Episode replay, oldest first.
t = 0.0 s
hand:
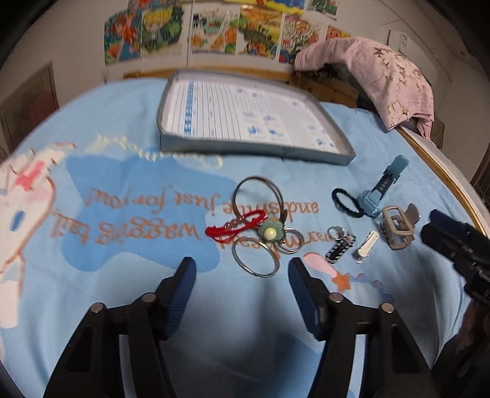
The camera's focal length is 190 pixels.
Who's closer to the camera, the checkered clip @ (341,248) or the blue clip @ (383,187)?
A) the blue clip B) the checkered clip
B

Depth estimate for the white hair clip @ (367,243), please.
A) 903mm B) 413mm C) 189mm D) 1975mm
C

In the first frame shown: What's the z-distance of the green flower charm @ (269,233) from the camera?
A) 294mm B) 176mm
B

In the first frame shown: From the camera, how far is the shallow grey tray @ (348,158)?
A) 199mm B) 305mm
B

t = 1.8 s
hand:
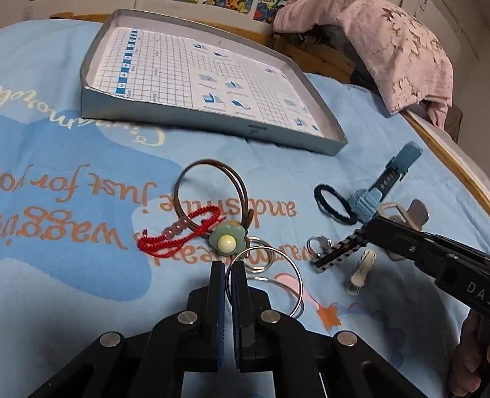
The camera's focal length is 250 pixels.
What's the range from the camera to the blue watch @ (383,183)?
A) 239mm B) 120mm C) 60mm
A

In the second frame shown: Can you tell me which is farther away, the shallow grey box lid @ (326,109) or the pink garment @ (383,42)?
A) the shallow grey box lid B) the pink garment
B

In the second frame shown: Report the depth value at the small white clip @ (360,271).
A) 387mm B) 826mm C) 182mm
C

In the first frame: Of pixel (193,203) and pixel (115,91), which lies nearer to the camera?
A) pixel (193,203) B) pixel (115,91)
A

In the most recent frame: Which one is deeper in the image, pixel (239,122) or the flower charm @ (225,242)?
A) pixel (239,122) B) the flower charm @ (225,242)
A

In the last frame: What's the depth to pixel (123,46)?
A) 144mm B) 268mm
B

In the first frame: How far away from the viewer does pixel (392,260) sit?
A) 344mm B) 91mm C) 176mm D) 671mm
C

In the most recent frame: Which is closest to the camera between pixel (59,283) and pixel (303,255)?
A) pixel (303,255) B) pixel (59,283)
B

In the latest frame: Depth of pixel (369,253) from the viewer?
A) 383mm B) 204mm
B

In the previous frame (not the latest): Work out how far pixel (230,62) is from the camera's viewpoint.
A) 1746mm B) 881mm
B

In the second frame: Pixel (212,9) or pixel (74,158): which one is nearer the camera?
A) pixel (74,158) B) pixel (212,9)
A

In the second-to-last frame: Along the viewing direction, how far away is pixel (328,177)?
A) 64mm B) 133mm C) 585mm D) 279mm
D

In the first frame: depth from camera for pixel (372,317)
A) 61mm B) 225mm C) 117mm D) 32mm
A

